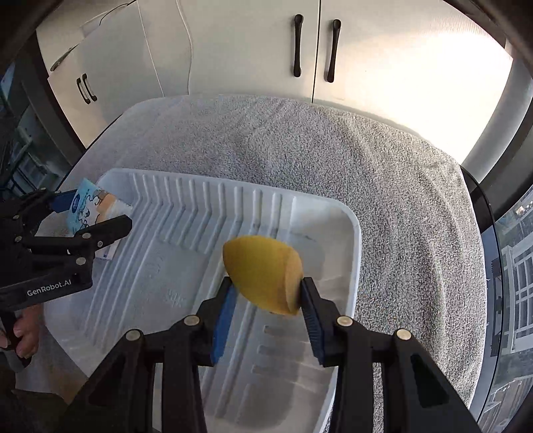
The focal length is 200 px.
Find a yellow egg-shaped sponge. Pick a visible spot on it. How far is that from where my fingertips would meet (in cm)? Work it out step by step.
Where the fingertips would meet: at (268, 288), depth ≈ 12.9 cm
Yellow egg-shaped sponge: at (263, 268), depth ≈ 10.1 cm
Forward = object depth - fingertip depth = 10.1 - 12.9 = -2.8 cm
Right of the fingertips ≈ -0.3 cm
Down from the fingertips ≈ -1.8 cm
Total distance = √(forward² + right² + down²) = √((-2.8)² + (-0.3)² + (-1.8)²) = 3.3 cm
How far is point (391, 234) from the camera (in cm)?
16.0
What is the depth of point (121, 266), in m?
0.155
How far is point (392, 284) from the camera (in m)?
0.141
